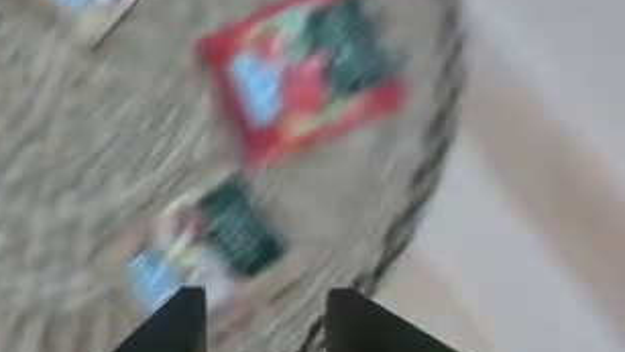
[request] Distance of the spot at (621, 100) relative to the spot at (609, 192)? Give it in centimeters.
[reply] About 4.1 centimeters, straight-line.
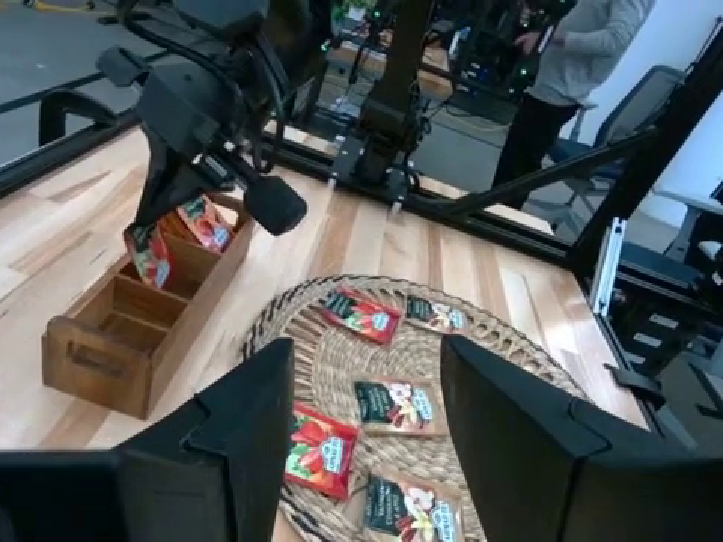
[request] Distance of the spot at (586, 50) relative to the spot at (175, 425)? Give it in centimeters.
[reply] About 243.2 centimeters, straight-line.
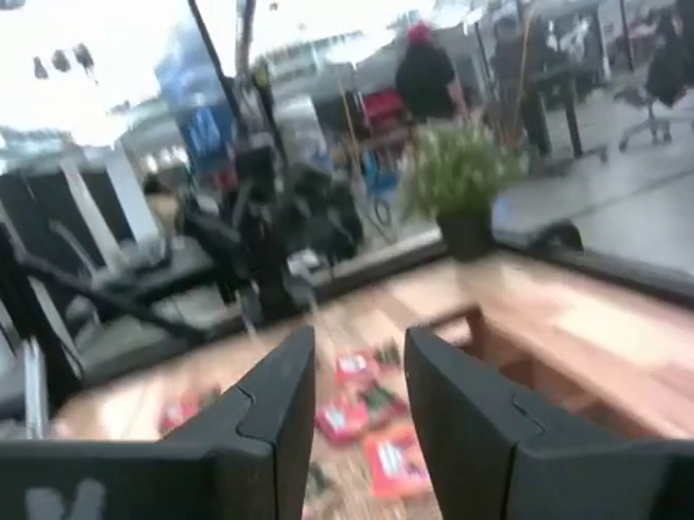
[request] Distance of the spot at (151, 348) relative to the spot at (310, 178)? Give it in centimeters.
[reply] About 40.2 centimeters, straight-line.
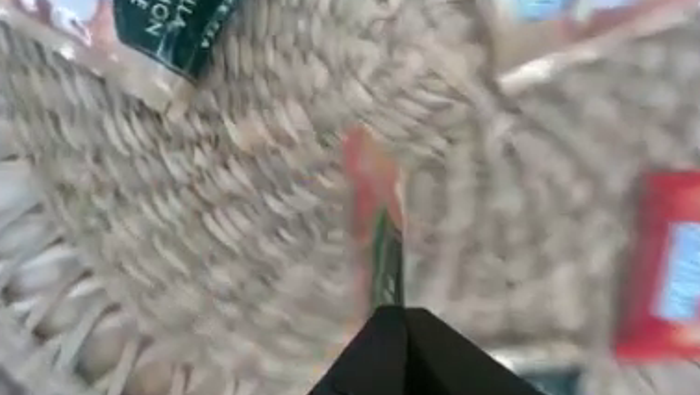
[request] Distance of the spot at (489, 149) relative to the spot at (412, 69)? Give it in centimeters.
[reply] About 3.3 centimeters, straight-line.
